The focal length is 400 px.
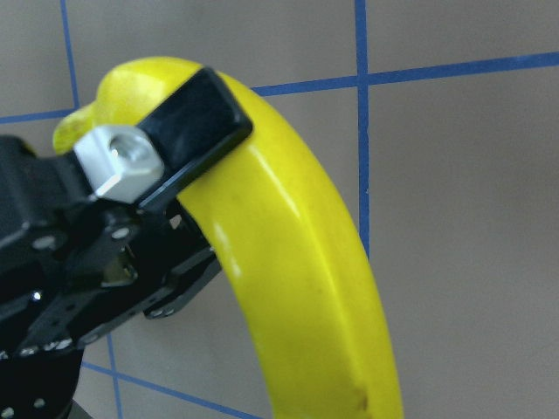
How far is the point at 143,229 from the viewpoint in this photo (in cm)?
16.0

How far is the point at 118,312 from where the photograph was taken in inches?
6.15

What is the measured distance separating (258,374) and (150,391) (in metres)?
0.207

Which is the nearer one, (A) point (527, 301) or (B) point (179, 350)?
(A) point (527, 301)

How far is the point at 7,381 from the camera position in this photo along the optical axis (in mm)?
168

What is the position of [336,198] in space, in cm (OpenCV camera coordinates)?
(1.7, -0.3, 12.2)

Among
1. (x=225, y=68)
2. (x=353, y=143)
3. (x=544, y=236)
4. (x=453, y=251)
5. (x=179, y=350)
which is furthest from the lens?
(x=179, y=350)

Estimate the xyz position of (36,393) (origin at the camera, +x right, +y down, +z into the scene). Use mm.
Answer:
(-109, 83, 179)

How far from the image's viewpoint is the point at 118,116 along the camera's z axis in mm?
130

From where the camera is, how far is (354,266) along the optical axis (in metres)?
0.115

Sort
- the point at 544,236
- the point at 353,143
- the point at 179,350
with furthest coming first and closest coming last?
1. the point at 179,350
2. the point at 353,143
3. the point at 544,236

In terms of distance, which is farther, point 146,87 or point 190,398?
point 190,398

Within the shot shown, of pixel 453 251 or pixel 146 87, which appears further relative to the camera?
pixel 453 251

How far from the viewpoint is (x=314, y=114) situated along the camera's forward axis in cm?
40.0

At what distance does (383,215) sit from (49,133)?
1.637ft

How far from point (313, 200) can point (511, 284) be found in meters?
0.311

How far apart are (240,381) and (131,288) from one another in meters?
0.404

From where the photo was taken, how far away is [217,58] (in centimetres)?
44.0

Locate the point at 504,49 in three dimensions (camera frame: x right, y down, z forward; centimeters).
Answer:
(17.8, -12.6, 31.8)

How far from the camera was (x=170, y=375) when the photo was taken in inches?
22.50

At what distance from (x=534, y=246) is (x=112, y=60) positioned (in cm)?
50.9

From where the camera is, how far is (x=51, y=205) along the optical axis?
10.1cm

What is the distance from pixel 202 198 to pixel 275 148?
2.7cm
